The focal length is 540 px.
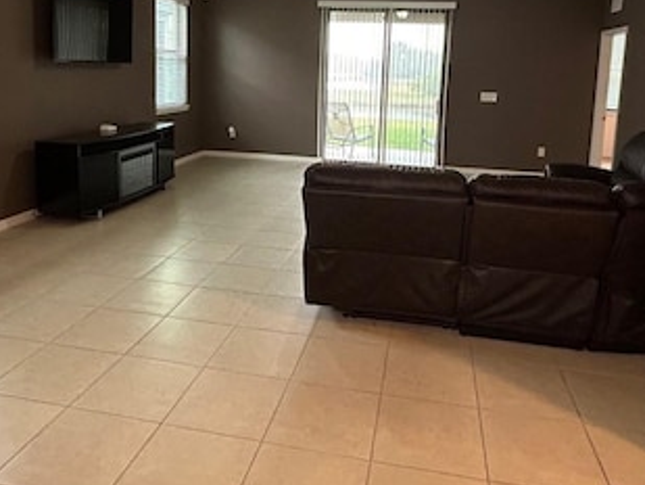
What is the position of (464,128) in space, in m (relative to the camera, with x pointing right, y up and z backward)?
(1.92, 1.59, -7.18)

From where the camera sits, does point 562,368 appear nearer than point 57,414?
No

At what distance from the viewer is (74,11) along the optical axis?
4.54m

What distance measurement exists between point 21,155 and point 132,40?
194cm

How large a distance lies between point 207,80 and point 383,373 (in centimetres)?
617

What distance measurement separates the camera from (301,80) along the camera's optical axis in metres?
7.39

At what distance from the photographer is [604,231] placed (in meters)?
2.56

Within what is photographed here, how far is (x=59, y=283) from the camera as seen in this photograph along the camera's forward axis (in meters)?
3.50

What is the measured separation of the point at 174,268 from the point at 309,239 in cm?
123

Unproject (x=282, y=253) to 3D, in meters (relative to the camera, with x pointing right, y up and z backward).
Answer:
(-0.29, -0.04, -4.14)

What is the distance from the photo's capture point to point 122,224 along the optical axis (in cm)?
472

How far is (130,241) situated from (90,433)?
2.29m

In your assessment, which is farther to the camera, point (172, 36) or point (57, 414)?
point (172, 36)

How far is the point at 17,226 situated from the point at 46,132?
85 cm

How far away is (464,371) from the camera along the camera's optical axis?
8.91 ft

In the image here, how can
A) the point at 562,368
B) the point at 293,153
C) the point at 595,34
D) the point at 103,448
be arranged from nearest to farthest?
1. the point at 103,448
2. the point at 562,368
3. the point at 595,34
4. the point at 293,153

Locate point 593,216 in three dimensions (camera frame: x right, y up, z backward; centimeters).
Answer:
(126, 15, -255)

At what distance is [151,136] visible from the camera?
548 cm

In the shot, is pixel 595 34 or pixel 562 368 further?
pixel 595 34

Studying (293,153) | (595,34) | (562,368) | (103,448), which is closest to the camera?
(103,448)

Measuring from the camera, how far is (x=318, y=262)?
9.99 ft

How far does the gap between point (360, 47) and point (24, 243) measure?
4.85m

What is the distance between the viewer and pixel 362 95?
24.0ft
